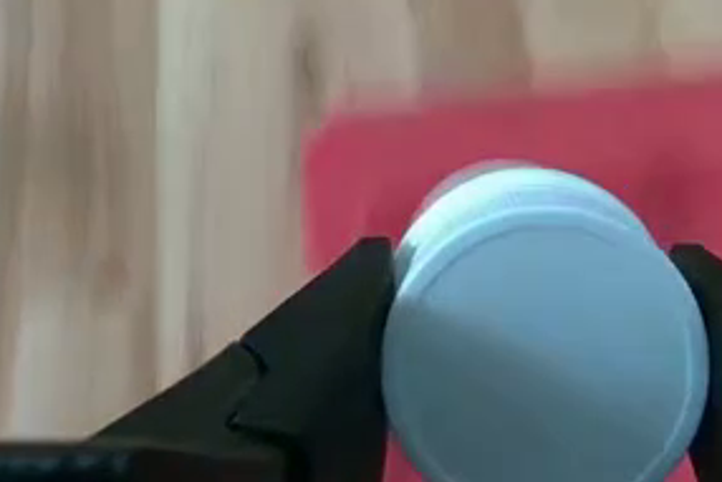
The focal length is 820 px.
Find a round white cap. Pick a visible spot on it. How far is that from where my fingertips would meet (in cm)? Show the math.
Where the fingertips would meet: at (543, 289), depth ≈ 11.0 cm
Round white cap: at (544, 336), depth ≈ 8.5 cm
Forward = object depth - fingertip depth = 8.5 - 11.0 = -2.5 cm
Right of the fingertips ≈ -0.2 cm
Down from the fingertips ≈ 0.1 cm
Total distance = √(forward² + right² + down²) = √((-2.5)² + (-0.2)² + 0.1²) = 2.5 cm
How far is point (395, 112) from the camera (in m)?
0.216
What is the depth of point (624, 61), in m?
0.298
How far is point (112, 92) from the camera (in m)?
0.280
